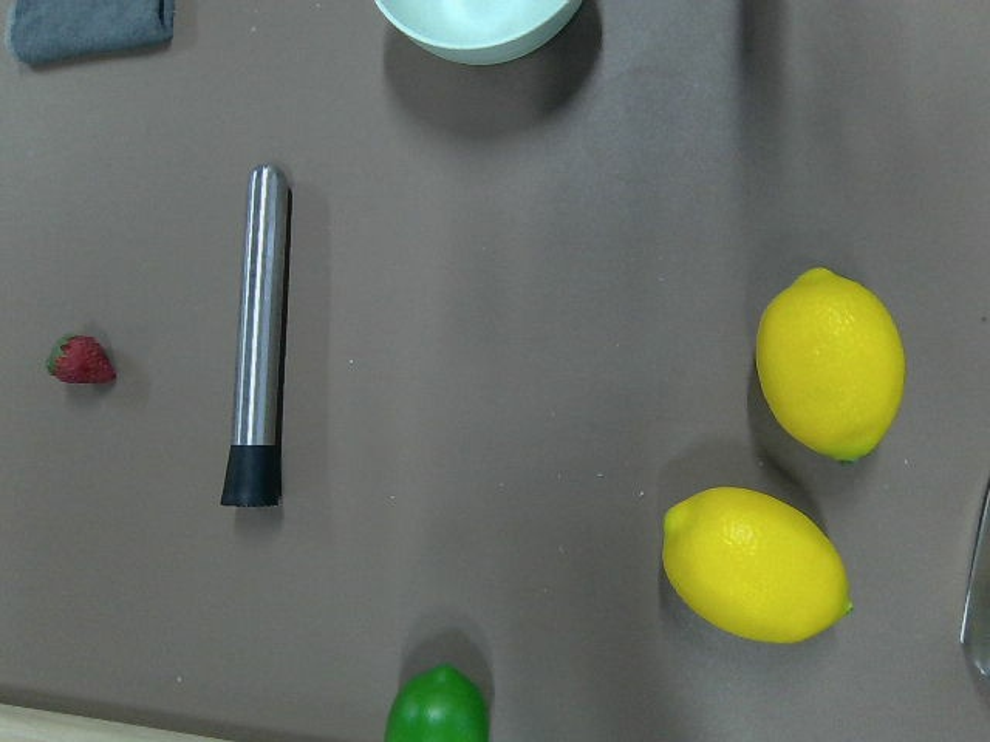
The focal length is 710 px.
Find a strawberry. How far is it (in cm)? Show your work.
Pixel: (78, 359)
Edge pixels: (81, 336), (81, 382)
Span in pixels = 382 - 336 = 46 px
True span ≈ 2.9 cm
Depth = focal length * true span / span in pixels = 710 * 2.9 / 46 = 44.8 cm
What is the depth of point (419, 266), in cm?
42.8
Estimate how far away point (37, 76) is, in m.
0.50
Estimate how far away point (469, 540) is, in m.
0.40
